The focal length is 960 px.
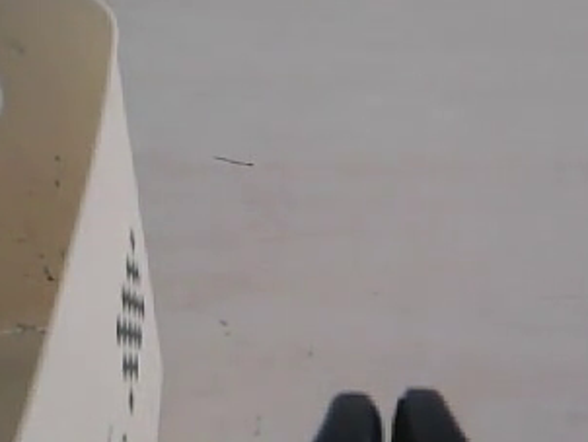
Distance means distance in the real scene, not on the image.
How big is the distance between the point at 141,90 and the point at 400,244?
196 millimetres

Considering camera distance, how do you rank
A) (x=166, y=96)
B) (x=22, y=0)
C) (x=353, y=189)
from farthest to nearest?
1. (x=166, y=96)
2. (x=353, y=189)
3. (x=22, y=0)

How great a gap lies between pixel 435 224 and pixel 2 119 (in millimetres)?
187

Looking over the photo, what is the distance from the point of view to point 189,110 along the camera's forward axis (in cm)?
51.7

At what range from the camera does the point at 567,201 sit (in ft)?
1.40

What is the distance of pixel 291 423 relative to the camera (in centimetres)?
33.8

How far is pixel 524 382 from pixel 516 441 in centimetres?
2.7

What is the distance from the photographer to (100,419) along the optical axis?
0.23 meters

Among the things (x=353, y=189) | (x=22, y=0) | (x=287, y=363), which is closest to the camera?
(x=22, y=0)

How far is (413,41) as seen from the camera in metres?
0.56

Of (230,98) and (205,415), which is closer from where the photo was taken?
(205,415)

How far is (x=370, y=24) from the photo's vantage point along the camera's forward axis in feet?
1.92

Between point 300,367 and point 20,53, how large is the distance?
146 mm

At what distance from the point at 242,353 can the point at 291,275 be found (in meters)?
0.05

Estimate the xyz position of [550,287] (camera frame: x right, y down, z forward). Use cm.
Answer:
(10.4, 2.7, 38.2)

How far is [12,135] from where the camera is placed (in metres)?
0.33

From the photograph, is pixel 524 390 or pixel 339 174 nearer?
pixel 524 390

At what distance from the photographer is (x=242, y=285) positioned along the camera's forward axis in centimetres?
39.9

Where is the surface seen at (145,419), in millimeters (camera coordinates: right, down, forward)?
(-45, 61, 304)

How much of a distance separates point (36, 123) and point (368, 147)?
7.63 inches

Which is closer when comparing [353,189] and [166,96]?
[353,189]

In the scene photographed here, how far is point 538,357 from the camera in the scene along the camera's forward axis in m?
0.35

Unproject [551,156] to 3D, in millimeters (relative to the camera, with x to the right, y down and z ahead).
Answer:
(126, -31, 457)
